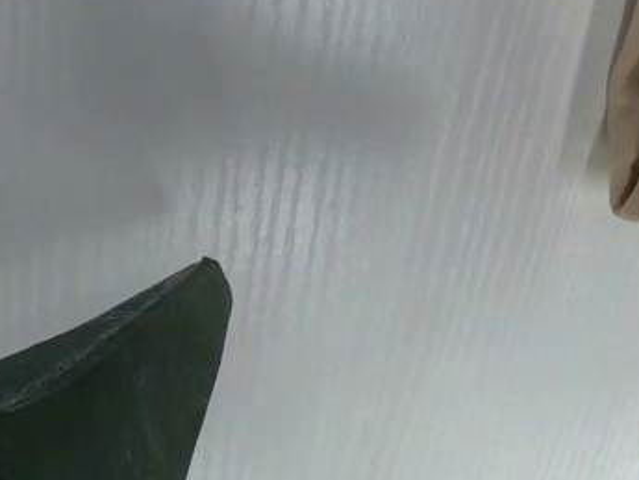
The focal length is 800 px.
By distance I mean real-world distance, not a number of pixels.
The distance of pixel <358, 304> from pixel <180, 82> is about 70 mm.
The distance of pixel <225, 175> from pixel <213, 227> is about 12 mm.
The distance of pixel <354, 410> from pixel <586, 397> is about 81 mm.
Pixel <586, 397> is at a depth of 246 mm.
Looking through the camera, pixel <225, 175> is about 175 mm away.
